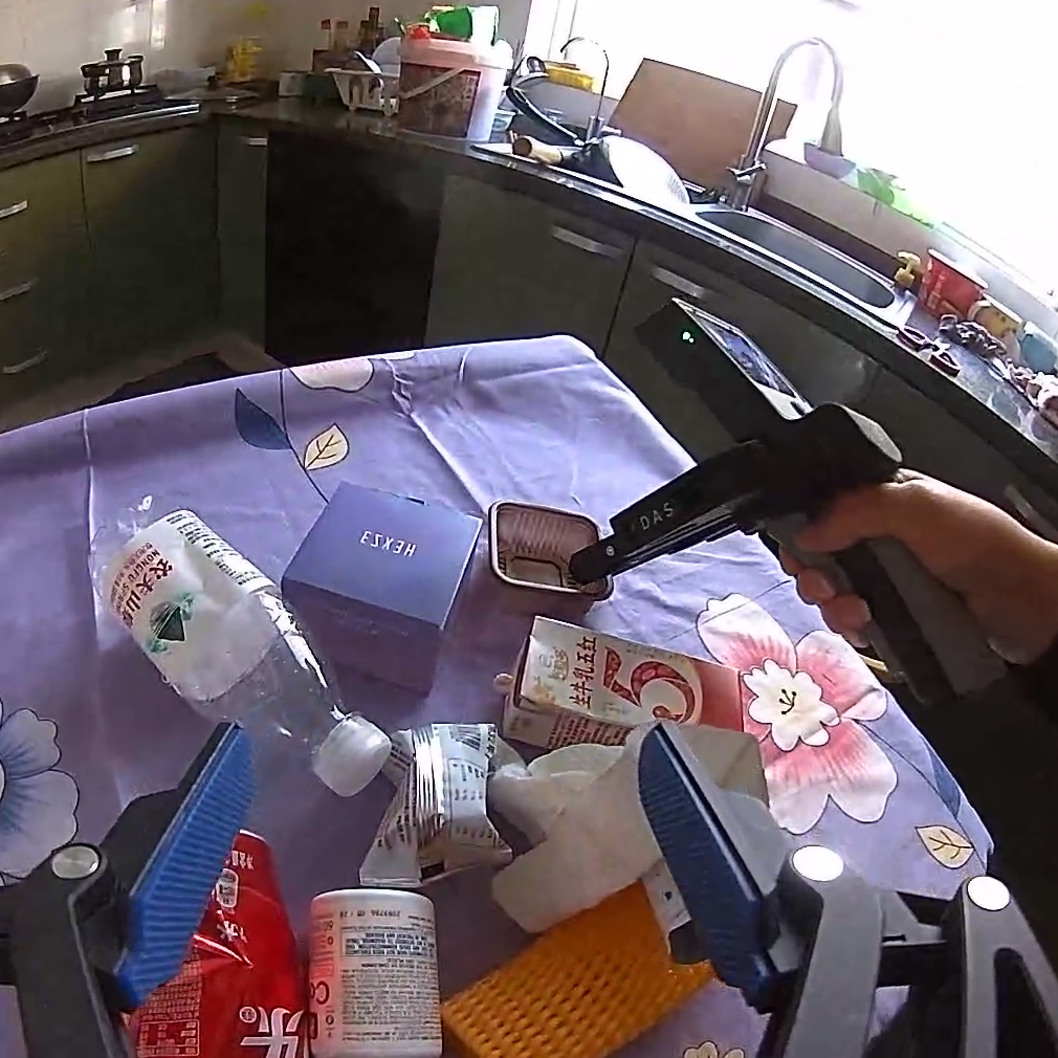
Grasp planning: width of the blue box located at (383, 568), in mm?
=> 77 millimeters
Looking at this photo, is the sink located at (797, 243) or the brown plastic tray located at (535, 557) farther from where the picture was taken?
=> the sink
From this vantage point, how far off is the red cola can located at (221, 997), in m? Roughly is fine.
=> 0.16 meters
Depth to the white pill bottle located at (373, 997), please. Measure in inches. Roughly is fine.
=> 7 inches
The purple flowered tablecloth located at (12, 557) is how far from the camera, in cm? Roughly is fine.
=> 33 centimeters
